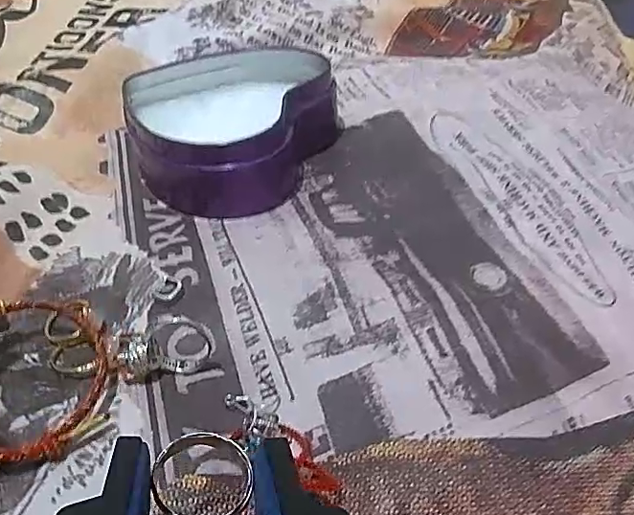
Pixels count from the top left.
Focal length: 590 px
**Question:** Which lies at the greater depth: point [539, 47] or point [600, 231]?
**Answer:** Measured from the camera, the farther of point [539, 47] and point [600, 231] is point [539, 47].

**Question:** For this image, determine the depth of point [451, 170]. Answer in m.
**Answer:** The depth of point [451, 170] is 0.249m.

**Question:** Which is farther from the spot the photo was taken from, point [71, 412] or point [59, 215]?
**Answer:** Seen from the camera, of point [71, 412] and point [59, 215] the further one is point [59, 215].

**Question:** Can you estimate how far point [539, 47] is from point [451, 170] in m?
**Answer:** Measured in 3D, the distance from point [451, 170] to point [539, 47] is 0.199m.

**Question:** How far apart, point to point, are point [59, 215] and point [600, 231] in m?
**Answer:** Going straight from point [59, 215] to point [600, 231] covers 0.227m.

